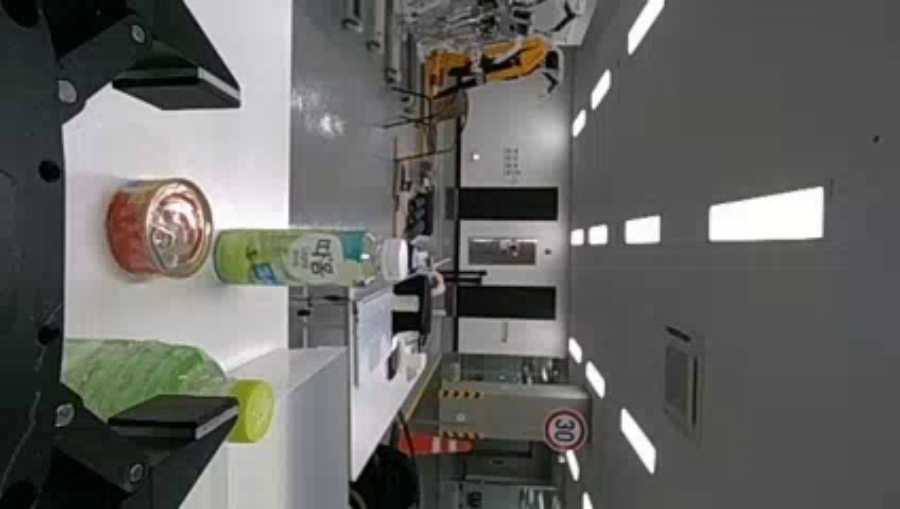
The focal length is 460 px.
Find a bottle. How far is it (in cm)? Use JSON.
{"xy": [264, 257], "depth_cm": 41.5}
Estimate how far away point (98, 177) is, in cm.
30.4
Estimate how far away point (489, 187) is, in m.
7.634
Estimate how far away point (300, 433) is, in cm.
55.1
